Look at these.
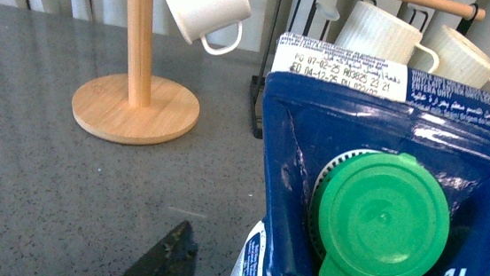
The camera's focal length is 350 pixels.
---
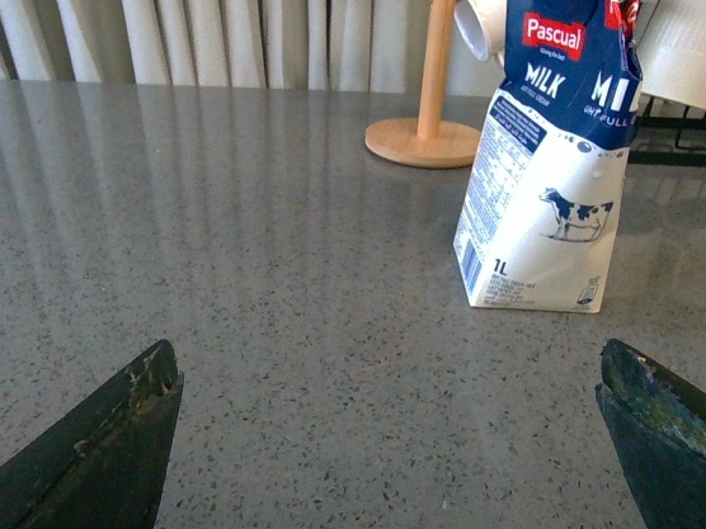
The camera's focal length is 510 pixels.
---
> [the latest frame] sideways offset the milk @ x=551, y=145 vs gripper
That's 0.091 meters to the right.
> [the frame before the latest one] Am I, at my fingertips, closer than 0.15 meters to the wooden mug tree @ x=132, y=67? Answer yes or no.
No.
